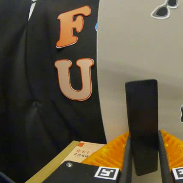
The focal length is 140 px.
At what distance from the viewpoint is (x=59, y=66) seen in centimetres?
91.0

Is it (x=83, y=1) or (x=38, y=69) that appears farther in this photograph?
(x=38, y=69)

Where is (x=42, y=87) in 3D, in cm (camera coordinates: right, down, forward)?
(-37.6, -2.3, 100.2)

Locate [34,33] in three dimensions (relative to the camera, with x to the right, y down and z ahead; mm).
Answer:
(-504, -475, 958)

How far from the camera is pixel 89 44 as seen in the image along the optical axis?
79.0cm

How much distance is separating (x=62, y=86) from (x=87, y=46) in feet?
1.10

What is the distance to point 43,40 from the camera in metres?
0.93

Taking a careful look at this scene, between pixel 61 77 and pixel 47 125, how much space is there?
0.46 metres

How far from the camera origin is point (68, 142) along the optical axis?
104.0 centimetres

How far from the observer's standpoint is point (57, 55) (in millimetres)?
900

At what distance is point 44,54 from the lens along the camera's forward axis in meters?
0.94

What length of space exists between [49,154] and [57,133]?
305 millimetres

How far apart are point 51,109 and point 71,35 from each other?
59.9 centimetres

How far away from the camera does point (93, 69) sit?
810mm

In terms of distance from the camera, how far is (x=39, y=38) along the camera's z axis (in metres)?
0.94
